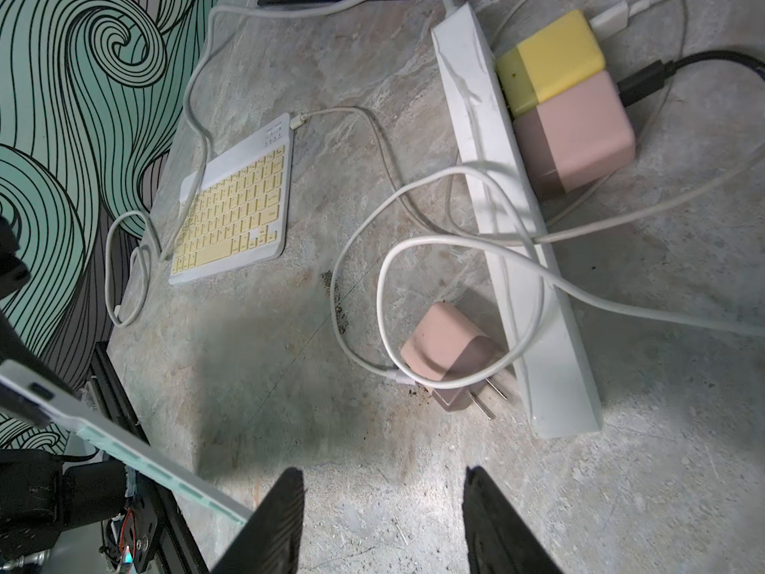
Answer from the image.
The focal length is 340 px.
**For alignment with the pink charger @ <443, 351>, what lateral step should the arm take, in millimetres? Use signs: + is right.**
+35

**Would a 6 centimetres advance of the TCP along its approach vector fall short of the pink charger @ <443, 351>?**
yes

